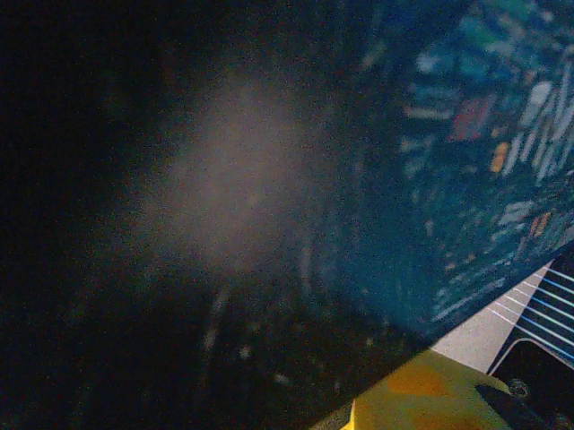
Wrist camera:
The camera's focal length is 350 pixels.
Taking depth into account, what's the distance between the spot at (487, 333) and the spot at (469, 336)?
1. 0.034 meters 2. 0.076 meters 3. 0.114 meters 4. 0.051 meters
2.
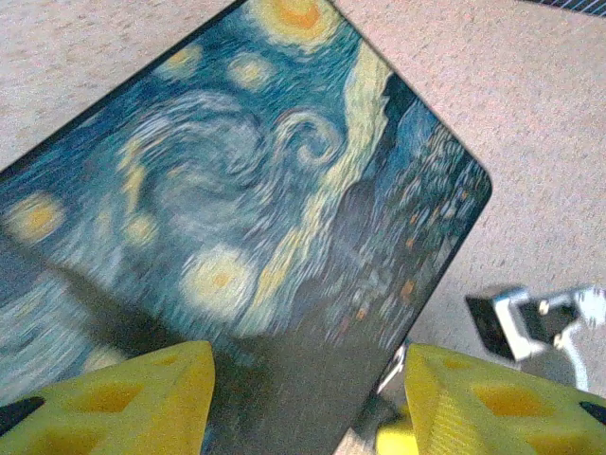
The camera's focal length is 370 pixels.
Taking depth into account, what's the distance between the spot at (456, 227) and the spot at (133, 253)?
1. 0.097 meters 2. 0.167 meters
2.
